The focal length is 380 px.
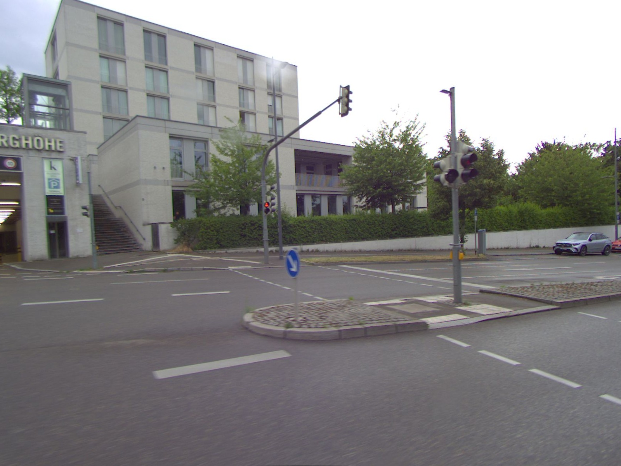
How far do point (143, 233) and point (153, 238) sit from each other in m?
1.94

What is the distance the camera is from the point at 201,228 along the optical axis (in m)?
22.6

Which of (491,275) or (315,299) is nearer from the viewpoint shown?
(315,299)

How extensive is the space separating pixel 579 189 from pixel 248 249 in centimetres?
3290

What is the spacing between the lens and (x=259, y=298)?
797 cm

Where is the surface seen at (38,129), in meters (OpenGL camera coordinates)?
(-15.17, 5.57, -21.15)

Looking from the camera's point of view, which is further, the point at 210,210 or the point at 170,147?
the point at 170,147

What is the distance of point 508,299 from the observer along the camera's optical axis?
7834 millimetres

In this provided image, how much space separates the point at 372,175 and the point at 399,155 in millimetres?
2429

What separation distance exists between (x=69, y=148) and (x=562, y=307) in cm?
2469

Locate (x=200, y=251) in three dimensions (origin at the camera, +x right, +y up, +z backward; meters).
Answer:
(-5.97, -0.97, -20.50)

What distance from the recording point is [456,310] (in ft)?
21.9

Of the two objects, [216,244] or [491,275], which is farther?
[216,244]

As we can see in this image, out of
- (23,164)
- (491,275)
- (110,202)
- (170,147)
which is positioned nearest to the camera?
(491,275)

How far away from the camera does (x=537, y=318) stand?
21.0 feet

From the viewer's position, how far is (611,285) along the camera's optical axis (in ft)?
31.8

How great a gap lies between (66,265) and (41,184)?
724 cm

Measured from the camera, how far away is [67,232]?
21995 mm

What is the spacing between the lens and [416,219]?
29.9m

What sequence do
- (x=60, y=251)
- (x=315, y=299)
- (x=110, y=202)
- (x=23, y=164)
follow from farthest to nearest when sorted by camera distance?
(x=110, y=202) → (x=60, y=251) → (x=23, y=164) → (x=315, y=299)

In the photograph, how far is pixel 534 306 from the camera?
24.1 ft

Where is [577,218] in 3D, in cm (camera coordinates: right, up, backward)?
(2697, 136, -3904)

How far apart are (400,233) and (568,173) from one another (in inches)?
852
